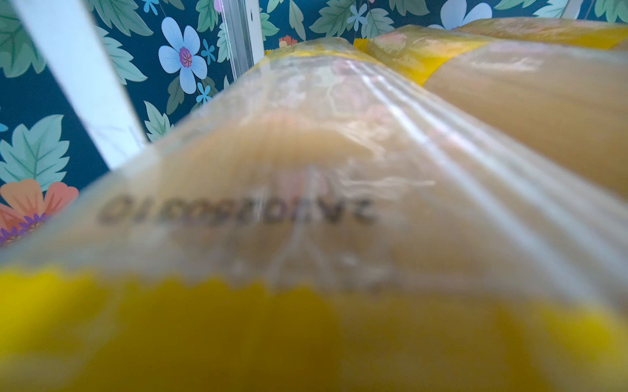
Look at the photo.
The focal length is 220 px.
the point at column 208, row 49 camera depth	36.9 centimeters.
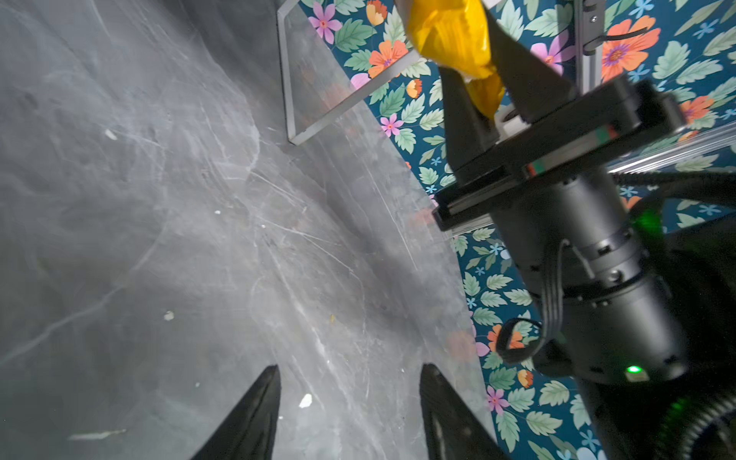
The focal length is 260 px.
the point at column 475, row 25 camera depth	11.1 centimeters.
